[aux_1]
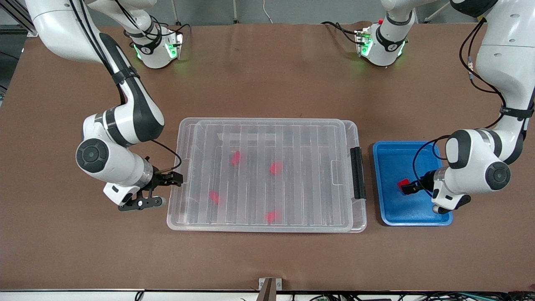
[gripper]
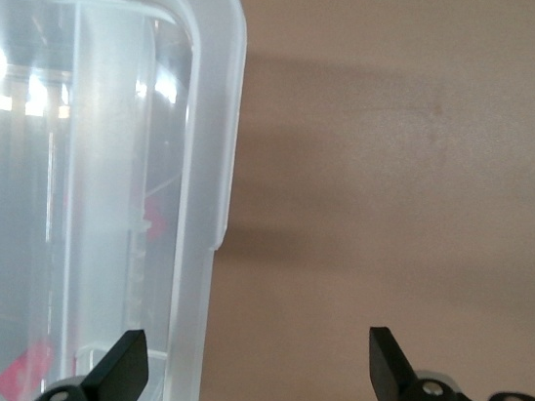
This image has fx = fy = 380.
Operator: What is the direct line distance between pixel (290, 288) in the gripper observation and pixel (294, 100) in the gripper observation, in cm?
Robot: Around 15.6 centimetres, point to point.
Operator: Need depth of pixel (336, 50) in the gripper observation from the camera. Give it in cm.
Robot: Around 28.5 centimetres.
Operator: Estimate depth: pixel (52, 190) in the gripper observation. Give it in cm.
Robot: Around 28.5 centimetres.
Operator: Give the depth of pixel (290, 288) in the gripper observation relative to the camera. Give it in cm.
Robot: Maybe 31.9 centimetres.
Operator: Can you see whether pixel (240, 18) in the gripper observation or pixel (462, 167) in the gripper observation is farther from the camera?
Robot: My answer is pixel (462, 167) in the gripper observation.
